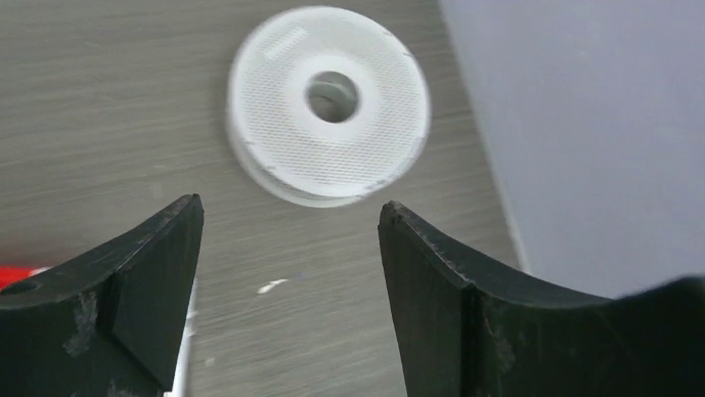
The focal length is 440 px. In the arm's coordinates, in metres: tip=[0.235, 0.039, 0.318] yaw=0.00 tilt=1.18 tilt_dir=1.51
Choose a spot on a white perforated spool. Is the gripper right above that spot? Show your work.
White perforated spool: at (322, 162)
Where the gripper would land: (244, 264)
Error right in the image ≈ 0.065 m
Error up in the image ≈ 0.089 m
Image right, in the arm's axes = (cos(yaw), sin(yaw)) = (cos(0.00), sin(0.00)) = (1.000, 0.000)
Image up, in the arm's axes = (-sin(yaw), cos(yaw)) = (0.000, 1.000)
Move = error right · image right + error up · image up = 0.065 · (1.000, 0.000) + 0.089 · (0.000, 1.000) = (0.065, 0.089) m
New position = tip + move = (0.235, 0.039) + (0.065, 0.089) = (0.300, 0.128) m
Distance to move = √(0.065² + 0.089²) = 0.110 m
Lined up (within 0.02 m)? 0.110 ≥ 0.02, so no
